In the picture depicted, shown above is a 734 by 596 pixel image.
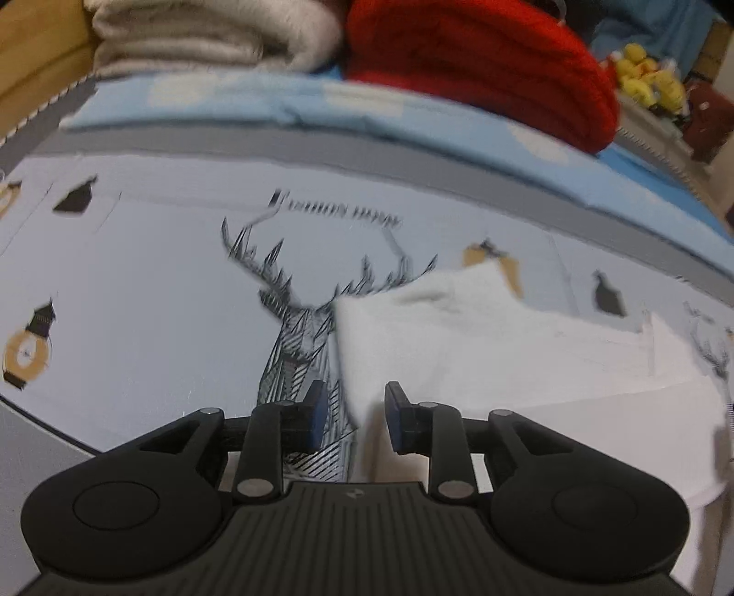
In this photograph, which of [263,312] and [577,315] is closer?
[263,312]

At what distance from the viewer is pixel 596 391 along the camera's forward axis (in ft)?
0.768

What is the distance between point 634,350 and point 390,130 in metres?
0.402

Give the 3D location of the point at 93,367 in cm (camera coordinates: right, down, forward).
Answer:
(-19.0, 4.4, 18.8)

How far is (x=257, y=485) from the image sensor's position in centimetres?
6.1

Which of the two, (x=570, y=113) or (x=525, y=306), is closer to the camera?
(x=525, y=306)

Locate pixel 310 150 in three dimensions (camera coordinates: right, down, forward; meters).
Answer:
(-0.056, -0.183, 0.369)

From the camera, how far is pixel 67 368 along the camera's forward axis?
18.2 centimetres

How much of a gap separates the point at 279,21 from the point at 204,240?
0.407 m

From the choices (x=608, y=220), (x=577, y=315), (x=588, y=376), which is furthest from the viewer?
(x=608, y=220)

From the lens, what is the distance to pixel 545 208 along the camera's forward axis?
395 mm

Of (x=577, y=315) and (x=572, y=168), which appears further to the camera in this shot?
(x=572, y=168)

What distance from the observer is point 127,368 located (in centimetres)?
19.5

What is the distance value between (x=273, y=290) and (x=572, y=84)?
0.612 meters

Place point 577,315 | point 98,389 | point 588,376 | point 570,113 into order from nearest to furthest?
point 98,389 → point 588,376 → point 577,315 → point 570,113

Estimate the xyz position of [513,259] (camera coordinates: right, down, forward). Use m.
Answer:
(0.157, -0.048, 0.320)

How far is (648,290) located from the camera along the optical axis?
348mm

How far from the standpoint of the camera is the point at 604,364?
0.261 metres

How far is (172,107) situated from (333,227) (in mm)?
347

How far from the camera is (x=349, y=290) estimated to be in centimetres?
26.3

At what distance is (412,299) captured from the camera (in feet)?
0.800

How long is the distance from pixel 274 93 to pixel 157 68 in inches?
12.07

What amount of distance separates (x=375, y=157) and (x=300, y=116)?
12.0 centimetres
